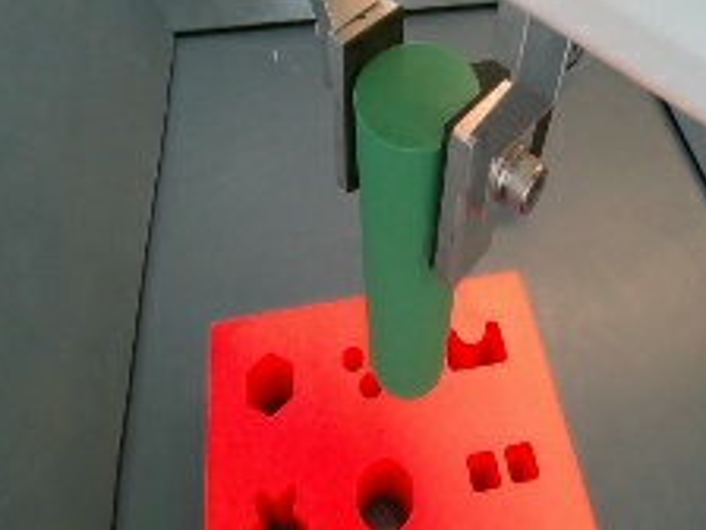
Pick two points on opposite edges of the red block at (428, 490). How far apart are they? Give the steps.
Actual size ~ 22.9 cm
Endpoints: (209, 490), (584, 490)
Size in the image = 584 - 209 = 375 px
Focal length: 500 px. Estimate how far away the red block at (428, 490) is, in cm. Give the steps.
Distance from the camera = focal length * actual size / size in the image = 500 * 22.9 / 375 = 30.5 cm
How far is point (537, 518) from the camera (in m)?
0.293
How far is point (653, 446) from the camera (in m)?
0.367
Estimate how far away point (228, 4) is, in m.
0.580
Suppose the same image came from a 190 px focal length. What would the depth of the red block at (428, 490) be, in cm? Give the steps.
Distance from the camera = focal length * actual size / size in the image = 190 * 22.9 / 375 = 11.6 cm
